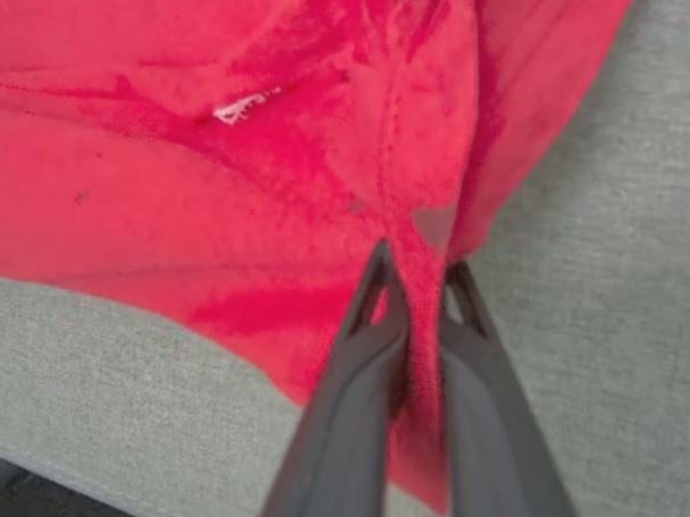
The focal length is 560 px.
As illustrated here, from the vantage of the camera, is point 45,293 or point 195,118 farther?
point 45,293

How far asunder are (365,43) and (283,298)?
7.4cm

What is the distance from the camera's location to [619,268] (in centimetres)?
13.7

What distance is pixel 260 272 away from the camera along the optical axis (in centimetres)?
16.4

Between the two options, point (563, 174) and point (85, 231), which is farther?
point (85, 231)

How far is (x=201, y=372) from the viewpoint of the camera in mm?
184

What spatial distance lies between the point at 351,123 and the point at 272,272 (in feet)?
0.156

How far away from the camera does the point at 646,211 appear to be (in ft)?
0.442

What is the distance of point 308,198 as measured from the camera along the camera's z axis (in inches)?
6.28

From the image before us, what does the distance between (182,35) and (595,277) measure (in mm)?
147

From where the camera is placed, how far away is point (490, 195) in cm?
14.2

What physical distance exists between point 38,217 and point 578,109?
16.4 centimetres

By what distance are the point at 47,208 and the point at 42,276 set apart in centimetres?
2.6

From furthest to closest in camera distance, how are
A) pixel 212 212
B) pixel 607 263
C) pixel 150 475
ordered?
1. pixel 150 475
2. pixel 212 212
3. pixel 607 263

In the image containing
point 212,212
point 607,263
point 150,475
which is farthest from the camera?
point 150,475

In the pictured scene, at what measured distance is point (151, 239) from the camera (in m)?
0.169

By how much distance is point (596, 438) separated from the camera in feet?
0.462

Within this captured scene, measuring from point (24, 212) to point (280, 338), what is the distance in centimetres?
9.1

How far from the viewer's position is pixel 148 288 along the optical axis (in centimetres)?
18.1

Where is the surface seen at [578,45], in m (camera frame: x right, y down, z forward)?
(0.061, -0.056, 0.138)

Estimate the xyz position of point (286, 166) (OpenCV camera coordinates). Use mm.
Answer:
(-17, -27, 164)

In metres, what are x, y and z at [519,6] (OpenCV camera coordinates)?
(0.047, -0.068, 0.141)

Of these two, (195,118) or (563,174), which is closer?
(563,174)
